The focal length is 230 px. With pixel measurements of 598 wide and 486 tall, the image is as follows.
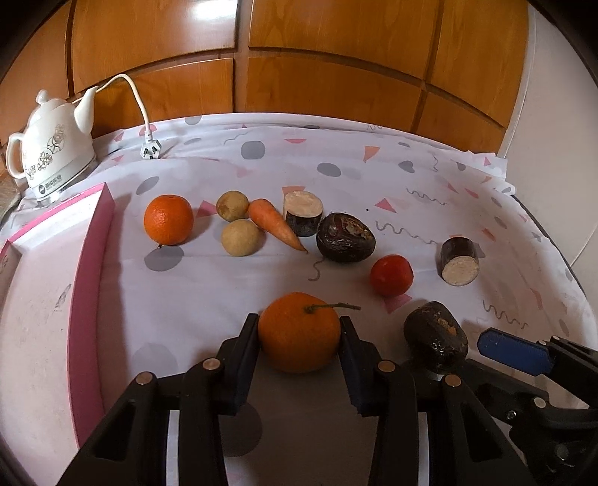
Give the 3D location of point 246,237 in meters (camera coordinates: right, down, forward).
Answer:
(-0.034, -0.015, 0.150)

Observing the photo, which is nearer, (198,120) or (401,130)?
(198,120)

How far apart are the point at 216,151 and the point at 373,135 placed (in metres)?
0.298

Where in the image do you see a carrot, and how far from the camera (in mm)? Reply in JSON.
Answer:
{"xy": [275, 222], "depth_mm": 170}

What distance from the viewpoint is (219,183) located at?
0.218 m

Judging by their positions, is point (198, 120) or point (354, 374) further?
point (198, 120)

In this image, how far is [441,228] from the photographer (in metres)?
0.220

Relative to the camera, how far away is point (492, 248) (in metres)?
0.210

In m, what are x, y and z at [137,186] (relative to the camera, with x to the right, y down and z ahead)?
(-0.176, -0.082, 0.199)

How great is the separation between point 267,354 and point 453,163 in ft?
1.388

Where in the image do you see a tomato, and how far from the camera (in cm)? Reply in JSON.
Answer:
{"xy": [391, 275], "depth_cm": 13.7}

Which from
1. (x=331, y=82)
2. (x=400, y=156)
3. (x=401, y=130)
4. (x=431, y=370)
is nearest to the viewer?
(x=431, y=370)

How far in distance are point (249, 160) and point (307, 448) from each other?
280 mm

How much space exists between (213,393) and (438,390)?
0.080 meters

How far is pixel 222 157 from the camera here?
0.252 metres

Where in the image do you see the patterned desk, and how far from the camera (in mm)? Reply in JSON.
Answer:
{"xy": [430, 180], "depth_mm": 301}

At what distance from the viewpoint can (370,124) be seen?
0.401 m

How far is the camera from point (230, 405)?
0.205 feet

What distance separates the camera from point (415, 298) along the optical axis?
14.9cm

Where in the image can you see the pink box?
(90,284)

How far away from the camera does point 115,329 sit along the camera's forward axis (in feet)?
0.333
